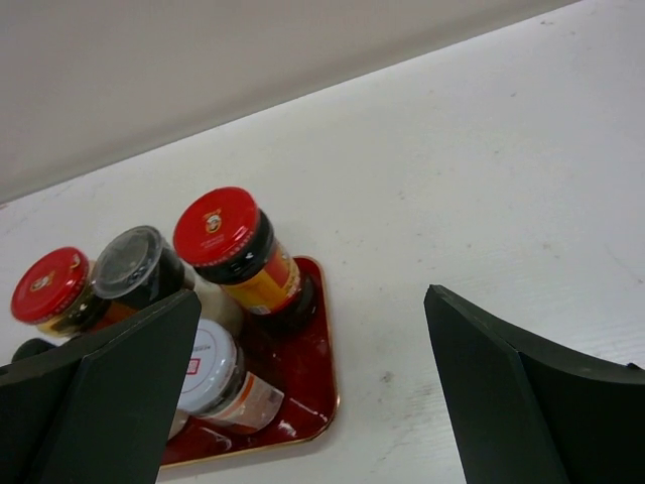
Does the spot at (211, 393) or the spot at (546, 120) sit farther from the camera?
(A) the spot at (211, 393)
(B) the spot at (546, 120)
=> B
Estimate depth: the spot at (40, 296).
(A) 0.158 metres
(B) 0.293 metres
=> B
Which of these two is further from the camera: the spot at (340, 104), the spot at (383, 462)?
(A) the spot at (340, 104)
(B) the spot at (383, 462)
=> A
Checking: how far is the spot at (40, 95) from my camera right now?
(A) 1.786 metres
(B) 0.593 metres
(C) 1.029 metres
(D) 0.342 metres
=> B
